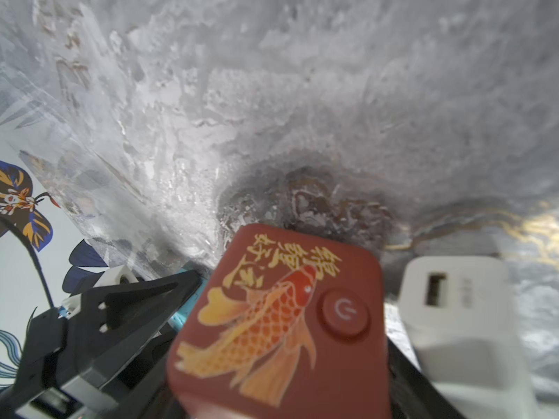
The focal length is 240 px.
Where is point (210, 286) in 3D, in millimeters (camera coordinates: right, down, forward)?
(-21, 21, 72)

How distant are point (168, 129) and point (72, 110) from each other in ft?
0.327

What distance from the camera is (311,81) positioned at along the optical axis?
69mm

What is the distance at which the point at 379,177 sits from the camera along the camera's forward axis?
73 mm

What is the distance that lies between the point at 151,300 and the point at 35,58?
0.166 metres

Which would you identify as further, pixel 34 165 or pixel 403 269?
pixel 34 165

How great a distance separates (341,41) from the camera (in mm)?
59

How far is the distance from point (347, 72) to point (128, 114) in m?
0.121

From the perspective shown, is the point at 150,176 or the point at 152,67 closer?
the point at 152,67

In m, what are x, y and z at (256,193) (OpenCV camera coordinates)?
(-0.010, -0.007, 0.107)

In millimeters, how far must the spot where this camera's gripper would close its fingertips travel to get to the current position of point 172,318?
131

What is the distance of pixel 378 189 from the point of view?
0.246ft

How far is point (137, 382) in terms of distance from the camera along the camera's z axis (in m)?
0.070

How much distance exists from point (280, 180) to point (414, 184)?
0.049 m

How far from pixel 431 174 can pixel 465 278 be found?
28 millimetres

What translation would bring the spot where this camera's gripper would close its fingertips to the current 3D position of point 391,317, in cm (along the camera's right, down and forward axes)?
(4.5, -0.5, 0.6)

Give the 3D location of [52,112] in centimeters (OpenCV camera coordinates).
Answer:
(-17.3, -6.9, 18.4)

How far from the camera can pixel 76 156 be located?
204 millimetres

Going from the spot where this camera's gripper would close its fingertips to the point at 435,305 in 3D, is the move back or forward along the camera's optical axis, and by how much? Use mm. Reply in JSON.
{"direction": "back", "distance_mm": 35}

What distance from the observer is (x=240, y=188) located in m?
0.111

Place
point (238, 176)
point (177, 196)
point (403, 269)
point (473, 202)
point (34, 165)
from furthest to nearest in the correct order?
point (34, 165) → point (177, 196) → point (238, 176) → point (403, 269) → point (473, 202)

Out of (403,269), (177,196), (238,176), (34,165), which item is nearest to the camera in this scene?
(403,269)

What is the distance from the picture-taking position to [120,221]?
229mm

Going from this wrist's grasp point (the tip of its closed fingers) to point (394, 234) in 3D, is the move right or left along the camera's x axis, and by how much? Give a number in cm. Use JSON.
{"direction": "right", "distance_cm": 3.6}

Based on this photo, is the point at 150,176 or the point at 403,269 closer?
the point at 403,269

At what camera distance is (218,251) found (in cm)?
15.4

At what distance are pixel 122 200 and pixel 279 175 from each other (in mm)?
167
